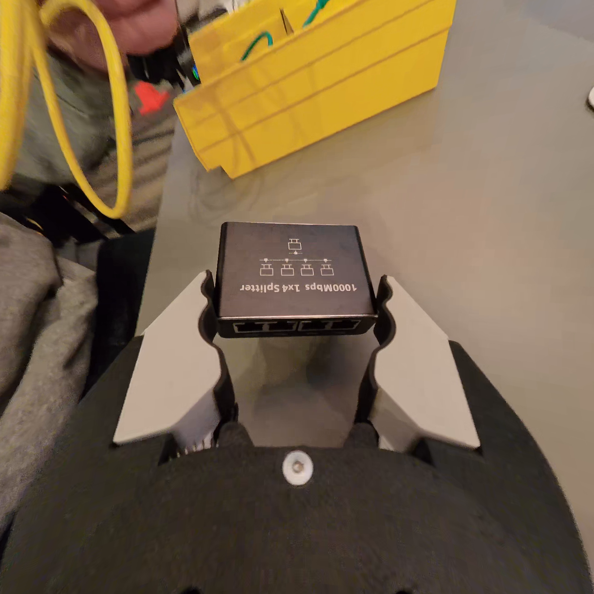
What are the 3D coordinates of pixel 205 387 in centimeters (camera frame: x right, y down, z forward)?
(-2.5, 2.5, 6.9)

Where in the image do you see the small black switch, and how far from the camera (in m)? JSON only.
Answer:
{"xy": [294, 257], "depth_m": 0.132}

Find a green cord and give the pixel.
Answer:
[270, 40]

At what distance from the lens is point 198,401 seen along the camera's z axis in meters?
0.065

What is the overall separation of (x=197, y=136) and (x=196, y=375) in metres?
0.301

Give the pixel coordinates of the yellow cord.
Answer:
(118, 128)

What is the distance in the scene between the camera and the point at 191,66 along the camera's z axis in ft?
1.829

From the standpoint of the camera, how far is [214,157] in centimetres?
30.4

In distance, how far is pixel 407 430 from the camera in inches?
2.45

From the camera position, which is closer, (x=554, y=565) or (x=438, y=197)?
(x=554, y=565)

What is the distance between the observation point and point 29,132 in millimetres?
283

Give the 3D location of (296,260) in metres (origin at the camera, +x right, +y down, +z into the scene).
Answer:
(0.000, -0.019, 0.132)

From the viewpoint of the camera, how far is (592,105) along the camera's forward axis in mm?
203

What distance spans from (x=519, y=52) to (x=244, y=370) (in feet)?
1.404

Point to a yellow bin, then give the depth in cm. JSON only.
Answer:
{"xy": [305, 90], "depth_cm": 26.0}

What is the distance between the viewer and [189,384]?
0.230ft

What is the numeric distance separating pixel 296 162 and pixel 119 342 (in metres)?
0.301

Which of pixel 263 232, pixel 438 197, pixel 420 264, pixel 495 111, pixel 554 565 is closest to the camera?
pixel 554 565

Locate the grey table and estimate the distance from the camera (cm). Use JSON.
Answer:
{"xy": [466, 257], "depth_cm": 18.1}

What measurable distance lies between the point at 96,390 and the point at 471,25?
1.726 feet

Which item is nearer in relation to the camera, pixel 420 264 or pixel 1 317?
pixel 420 264

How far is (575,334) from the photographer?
0.140 metres
